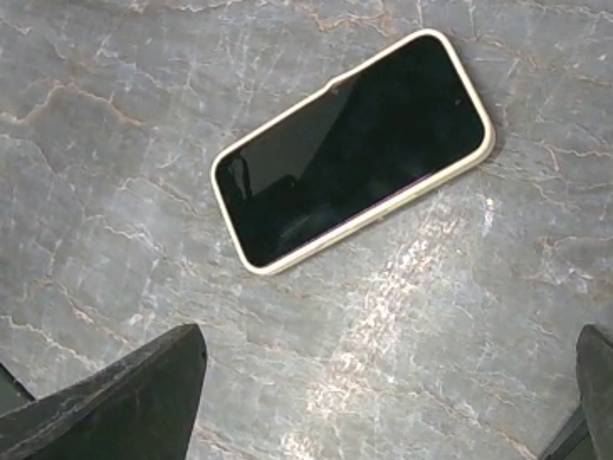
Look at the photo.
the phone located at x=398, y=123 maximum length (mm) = 150
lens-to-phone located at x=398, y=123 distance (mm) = 332
